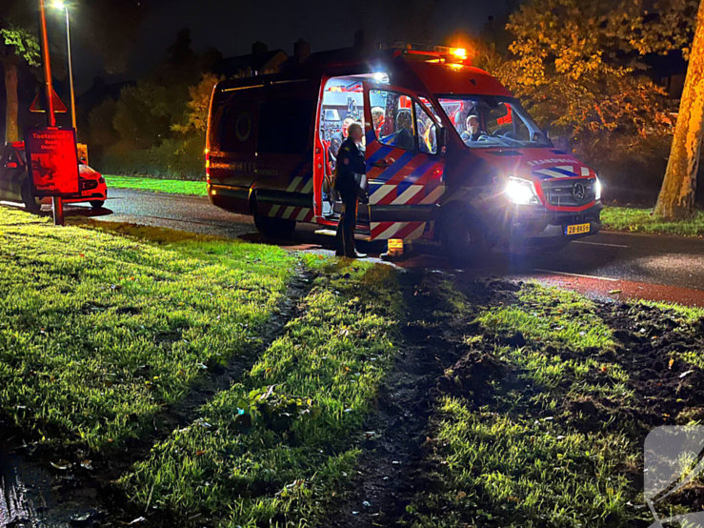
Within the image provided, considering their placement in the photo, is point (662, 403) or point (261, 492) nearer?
point (261, 492)

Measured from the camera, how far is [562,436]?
4019 millimetres

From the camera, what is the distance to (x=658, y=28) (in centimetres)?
1663

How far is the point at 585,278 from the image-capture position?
869 cm

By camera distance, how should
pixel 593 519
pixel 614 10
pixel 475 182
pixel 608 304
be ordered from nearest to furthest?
pixel 593 519 → pixel 608 304 → pixel 475 182 → pixel 614 10

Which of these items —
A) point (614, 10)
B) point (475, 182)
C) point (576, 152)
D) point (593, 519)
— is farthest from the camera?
point (576, 152)

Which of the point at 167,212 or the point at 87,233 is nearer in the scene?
the point at 87,233

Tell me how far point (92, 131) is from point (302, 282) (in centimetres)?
4731

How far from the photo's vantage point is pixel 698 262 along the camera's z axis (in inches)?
388

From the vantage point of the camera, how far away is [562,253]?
10.6 metres

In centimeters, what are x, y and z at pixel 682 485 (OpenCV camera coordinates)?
(170, 114, 342)

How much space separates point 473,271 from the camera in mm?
9061

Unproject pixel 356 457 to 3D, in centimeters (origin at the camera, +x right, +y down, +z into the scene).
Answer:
(3, 111, 387)

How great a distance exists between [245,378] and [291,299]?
2491 mm

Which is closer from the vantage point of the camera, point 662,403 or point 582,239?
point 662,403

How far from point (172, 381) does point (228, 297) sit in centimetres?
243

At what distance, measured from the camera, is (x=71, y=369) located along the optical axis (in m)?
5.20

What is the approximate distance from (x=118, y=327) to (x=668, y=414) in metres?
4.62

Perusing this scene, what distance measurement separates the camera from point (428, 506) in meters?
3.35

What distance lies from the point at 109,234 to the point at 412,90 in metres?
6.06

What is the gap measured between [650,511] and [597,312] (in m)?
3.62

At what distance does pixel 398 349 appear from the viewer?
5690 millimetres

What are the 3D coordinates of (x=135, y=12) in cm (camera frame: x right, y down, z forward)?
(-1110, -1290, 3486)
